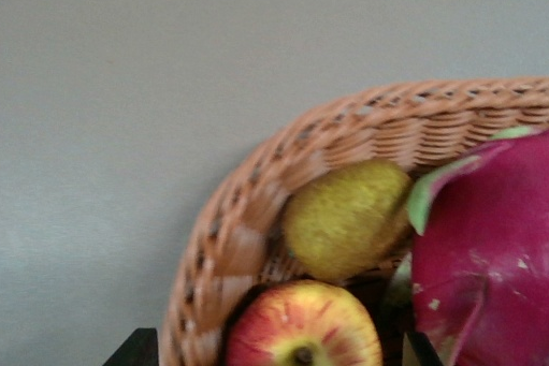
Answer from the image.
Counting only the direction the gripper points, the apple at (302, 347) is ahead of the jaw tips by 1.0cm.
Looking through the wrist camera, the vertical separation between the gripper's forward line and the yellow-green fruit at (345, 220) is 5.1cm up.
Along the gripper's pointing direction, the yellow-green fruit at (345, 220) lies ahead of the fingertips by 2.4cm.
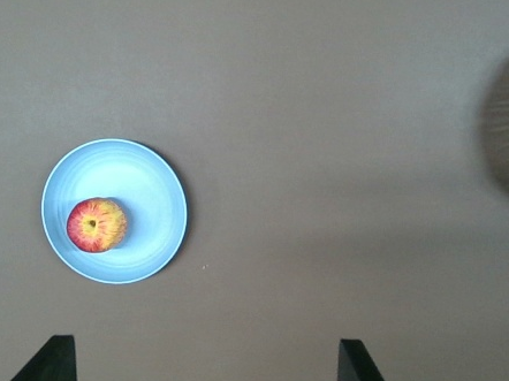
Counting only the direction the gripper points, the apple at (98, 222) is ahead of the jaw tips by 40.5cm.
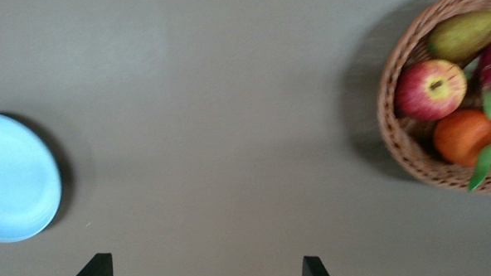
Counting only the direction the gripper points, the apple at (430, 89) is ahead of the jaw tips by 20.8cm.
